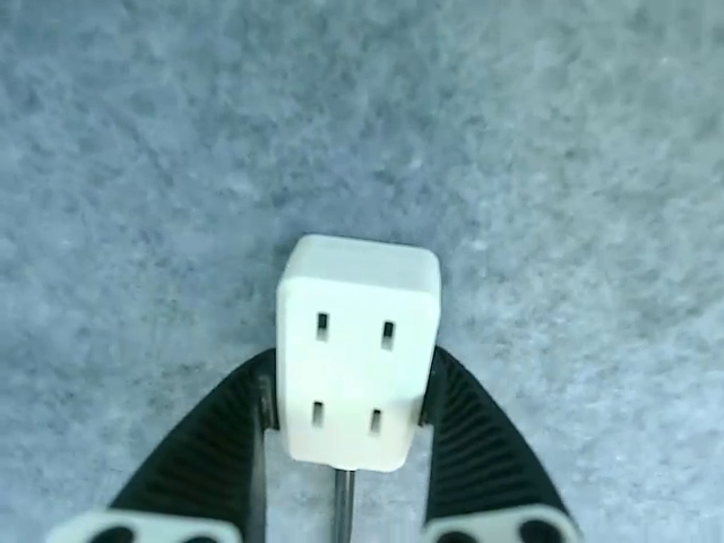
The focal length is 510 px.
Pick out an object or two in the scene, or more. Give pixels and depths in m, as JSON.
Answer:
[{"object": "white outlet block", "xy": [356, 339], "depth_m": 0.096}]

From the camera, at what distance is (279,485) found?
0.479ft

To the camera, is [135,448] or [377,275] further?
[135,448]

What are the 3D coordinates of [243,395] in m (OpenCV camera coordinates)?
(-0.026, 0.024, 0.102)

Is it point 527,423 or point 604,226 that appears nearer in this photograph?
point 604,226

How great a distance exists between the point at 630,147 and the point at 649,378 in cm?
5.8

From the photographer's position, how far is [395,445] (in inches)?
4.34

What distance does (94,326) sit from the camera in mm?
120

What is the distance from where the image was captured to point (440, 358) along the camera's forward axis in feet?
0.369

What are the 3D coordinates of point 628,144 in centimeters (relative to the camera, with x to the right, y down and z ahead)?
(4.6, -2.3, 9.3)

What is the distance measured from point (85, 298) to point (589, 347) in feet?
0.378

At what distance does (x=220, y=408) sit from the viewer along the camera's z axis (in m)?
0.098

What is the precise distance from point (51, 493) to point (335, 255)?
0.426 feet

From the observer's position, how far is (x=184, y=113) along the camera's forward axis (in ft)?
0.308

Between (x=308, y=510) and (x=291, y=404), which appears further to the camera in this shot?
(x=308, y=510)

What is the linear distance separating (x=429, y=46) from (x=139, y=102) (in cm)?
5.3

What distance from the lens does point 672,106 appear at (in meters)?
0.090

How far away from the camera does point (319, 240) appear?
101mm
